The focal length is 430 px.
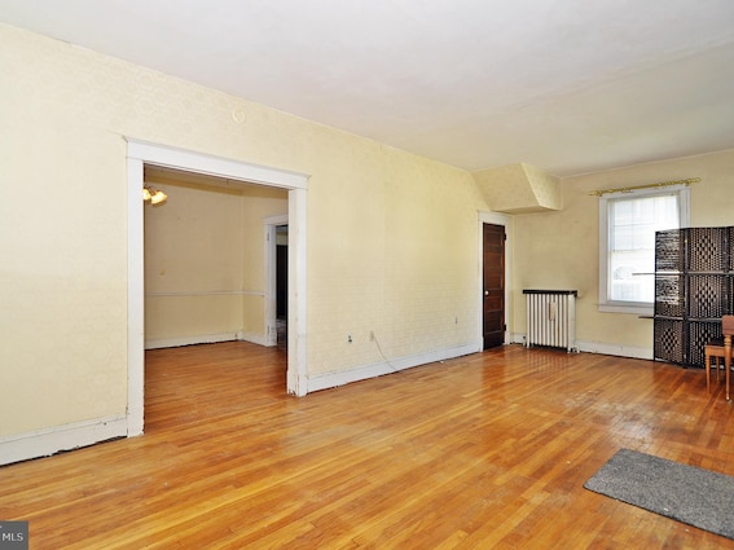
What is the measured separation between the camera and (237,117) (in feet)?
12.6

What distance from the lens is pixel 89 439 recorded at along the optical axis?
303 cm

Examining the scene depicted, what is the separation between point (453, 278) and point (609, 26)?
13.2 feet

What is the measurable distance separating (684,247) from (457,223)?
9.49 ft

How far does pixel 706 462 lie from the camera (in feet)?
9.59

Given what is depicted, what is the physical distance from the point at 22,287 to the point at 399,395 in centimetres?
333

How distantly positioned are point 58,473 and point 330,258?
9.68 ft

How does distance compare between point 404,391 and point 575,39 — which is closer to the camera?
point 575,39

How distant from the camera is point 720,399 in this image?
4368 mm

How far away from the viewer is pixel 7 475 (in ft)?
8.41

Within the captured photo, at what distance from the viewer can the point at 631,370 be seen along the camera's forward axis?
5.63 metres

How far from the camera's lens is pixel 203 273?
743 cm

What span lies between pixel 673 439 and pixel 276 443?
3.02 meters

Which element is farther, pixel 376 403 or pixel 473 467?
pixel 376 403

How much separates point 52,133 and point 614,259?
7.09 m

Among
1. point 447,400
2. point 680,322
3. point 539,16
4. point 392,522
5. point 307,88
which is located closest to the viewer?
point 392,522

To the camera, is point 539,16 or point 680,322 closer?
point 539,16

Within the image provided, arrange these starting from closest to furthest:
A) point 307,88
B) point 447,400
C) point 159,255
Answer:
point 307,88 < point 447,400 < point 159,255

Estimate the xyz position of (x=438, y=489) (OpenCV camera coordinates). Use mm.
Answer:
(415, 1261, 2519)

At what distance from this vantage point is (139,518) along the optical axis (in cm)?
215

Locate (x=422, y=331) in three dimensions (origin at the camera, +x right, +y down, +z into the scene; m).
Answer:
(0.76, 0.78, 5.91)

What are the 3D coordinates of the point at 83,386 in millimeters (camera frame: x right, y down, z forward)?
(-2049, 803, 3014)

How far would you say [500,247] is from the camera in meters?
7.44
